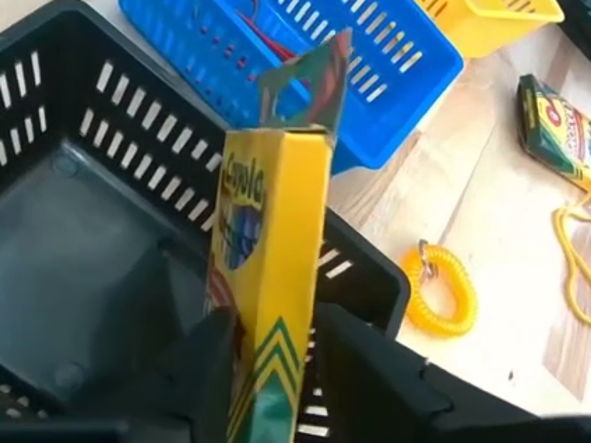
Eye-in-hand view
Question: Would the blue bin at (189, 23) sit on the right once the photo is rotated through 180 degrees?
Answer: yes

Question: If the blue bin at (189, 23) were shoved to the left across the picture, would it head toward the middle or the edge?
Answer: the edge

